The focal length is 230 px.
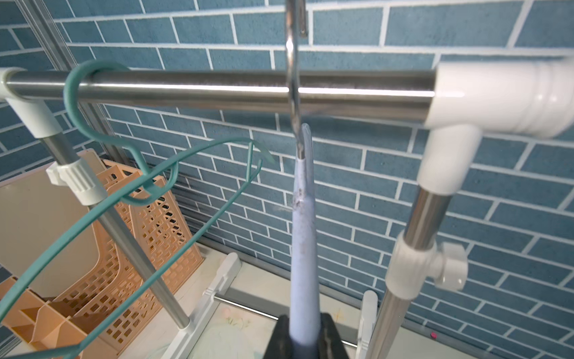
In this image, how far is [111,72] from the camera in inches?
6.89

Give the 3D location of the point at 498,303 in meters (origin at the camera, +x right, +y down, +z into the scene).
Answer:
(0.384, 0.210, 0.376)

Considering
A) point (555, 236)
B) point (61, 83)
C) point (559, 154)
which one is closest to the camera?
point (61, 83)

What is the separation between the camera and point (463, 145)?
0.10 metres

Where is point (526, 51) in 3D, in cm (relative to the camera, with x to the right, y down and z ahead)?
(24.2, -12.0, 22.3)

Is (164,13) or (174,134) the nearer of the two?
(164,13)

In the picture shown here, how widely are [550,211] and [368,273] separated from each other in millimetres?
315

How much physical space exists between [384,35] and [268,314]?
0.55m

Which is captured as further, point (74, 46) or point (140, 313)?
point (74, 46)

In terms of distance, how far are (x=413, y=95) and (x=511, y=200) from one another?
1.036 feet

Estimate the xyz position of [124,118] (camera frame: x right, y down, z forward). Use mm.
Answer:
(-417, -144, 615)

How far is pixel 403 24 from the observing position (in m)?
0.26

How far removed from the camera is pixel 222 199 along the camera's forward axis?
1.997 feet

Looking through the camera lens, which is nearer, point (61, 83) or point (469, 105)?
point (469, 105)

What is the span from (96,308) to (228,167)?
1.424ft

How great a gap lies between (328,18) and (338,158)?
181 mm

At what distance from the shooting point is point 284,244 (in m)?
0.59

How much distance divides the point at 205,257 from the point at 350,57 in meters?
0.62

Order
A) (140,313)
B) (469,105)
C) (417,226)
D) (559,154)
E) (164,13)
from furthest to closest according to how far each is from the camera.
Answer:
(140,313), (164,13), (559,154), (417,226), (469,105)

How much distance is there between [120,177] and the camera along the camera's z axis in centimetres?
58.1

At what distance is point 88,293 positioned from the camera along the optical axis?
0.56 m

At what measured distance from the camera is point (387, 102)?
0.350ft

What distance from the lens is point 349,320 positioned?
1.654 ft
